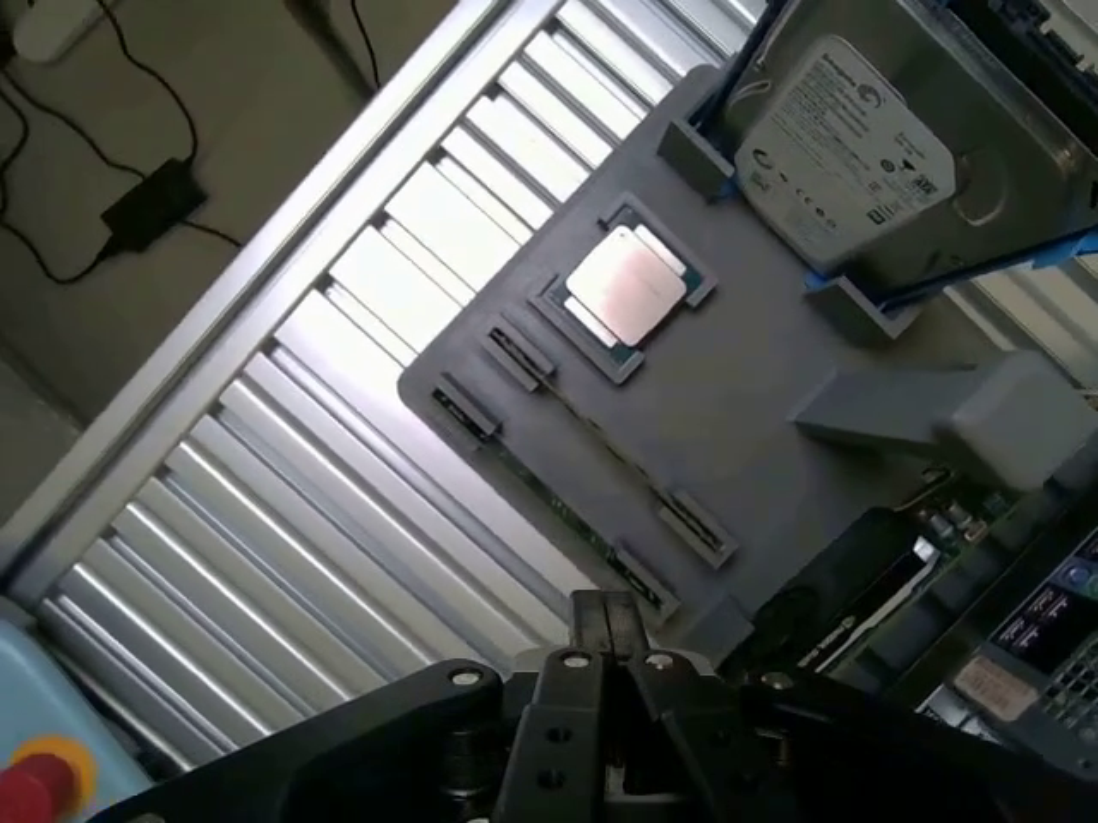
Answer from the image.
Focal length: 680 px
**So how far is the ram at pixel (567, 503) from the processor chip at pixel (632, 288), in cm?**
Around 10.1 centimetres

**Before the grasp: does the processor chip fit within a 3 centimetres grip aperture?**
No

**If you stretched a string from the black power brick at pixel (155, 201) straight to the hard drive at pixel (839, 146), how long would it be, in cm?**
Around 124.6 centimetres

